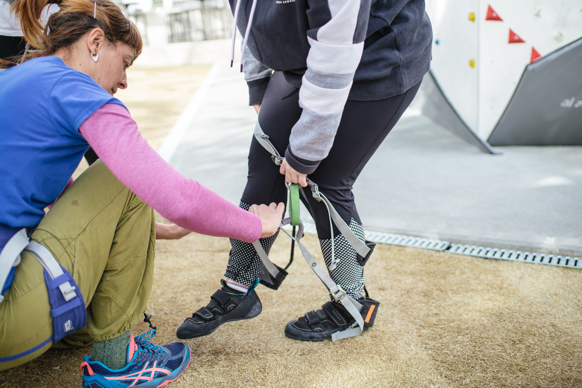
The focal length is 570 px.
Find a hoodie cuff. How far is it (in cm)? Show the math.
Position in the image: (300, 162)
Edges: (285, 155), (315, 169)
Apparent size = √((315 − 285)² + (169 − 155)²) = 33 px
Actual size ≈ 7.8 cm
Distance = focal length × actual size ÷ apparent size = 570 × 7.8 ÷ 33 = 134.7 cm
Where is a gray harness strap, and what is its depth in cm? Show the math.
Position in the image: (308, 257)
Edges: (257, 119), (359, 333)
Apparent size = √((359 − 257)² + (333 − 119)²) = 237 px
Actual size ≈ 61.6 cm
Distance = focal length × actual size ÷ apparent size = 570 × 61.6 ÷ 237 = 148.2 cm
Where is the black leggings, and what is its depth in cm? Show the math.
Position in the image: (326, 175)
Edges: (249, 283), (351, 101)
Apparent size = √((351 − 249)² + (283 − 101)²) = 209 px
Actual size ≈ 52.5 cm
Distance = focal length × actual size ÷ apparent size = 570 × 52.5 ÷ 209 = 143.2 cm
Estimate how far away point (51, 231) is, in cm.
117.0
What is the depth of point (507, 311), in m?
1.608
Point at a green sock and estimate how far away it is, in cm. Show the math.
Position in the image: (111, 351)
Edges: (91, 359), (128, 344)
Apparent size = √((128 − 91)² + (359 − 344)²) = 40 px
Actual size ≈ 9.2 cm
Distance = focal length × actual size ÷ apparent size = 570 × 9.2 ÷ 40 = 131.1 cm
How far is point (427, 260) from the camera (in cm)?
192.8
